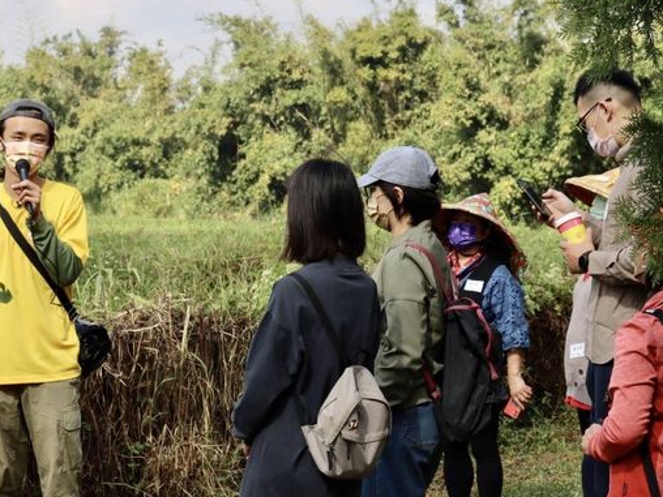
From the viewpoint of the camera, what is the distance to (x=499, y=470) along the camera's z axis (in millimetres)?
6108

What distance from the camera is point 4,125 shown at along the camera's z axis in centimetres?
461

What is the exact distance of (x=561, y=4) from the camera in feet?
10.4

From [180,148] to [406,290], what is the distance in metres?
25.1

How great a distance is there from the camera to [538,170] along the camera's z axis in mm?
20535

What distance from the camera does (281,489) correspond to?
327 cm

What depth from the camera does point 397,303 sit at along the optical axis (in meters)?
4.34

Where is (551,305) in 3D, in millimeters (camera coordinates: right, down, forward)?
(1809, 473, 9235)

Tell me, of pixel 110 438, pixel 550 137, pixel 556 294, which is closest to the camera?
pixel 110 438

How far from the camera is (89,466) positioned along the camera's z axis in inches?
215

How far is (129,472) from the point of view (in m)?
5.67

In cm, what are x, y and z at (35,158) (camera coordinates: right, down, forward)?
(-122, -37, 461)

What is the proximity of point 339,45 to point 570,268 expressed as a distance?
2142cm

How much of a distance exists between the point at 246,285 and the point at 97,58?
30.1 meters

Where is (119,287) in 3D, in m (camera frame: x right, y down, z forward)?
(-1.23, 0.23, 6.48)

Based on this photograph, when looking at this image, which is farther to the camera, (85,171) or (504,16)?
(85,171)

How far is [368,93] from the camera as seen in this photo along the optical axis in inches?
974

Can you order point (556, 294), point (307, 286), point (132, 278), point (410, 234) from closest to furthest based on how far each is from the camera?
point (307, 286), point (410, 234), point (132, 278), point (556, 294)

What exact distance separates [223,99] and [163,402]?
68.6 ft

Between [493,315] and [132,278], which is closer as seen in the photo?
[493,315]

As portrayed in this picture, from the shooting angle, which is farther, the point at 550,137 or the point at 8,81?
the point at 8,81

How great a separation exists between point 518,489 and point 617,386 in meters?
4.12

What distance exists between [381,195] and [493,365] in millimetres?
1320
